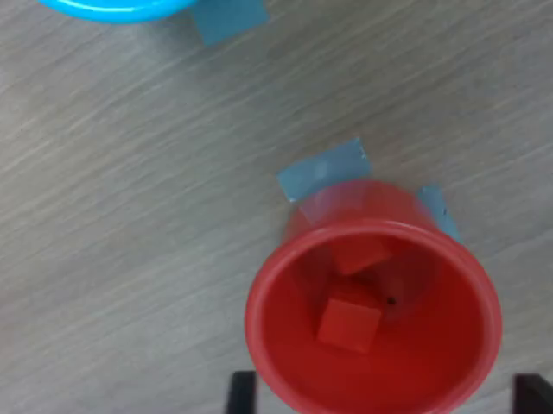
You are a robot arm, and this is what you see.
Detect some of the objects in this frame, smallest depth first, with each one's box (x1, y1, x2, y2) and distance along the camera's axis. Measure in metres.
red cup: [245, 180, 501, 414]; 0.243 m
blue tape piece: [277, 138, 371, 202]; 0.253 m
blue tape piece: [417, 185, 462, 242]; 0.255 m

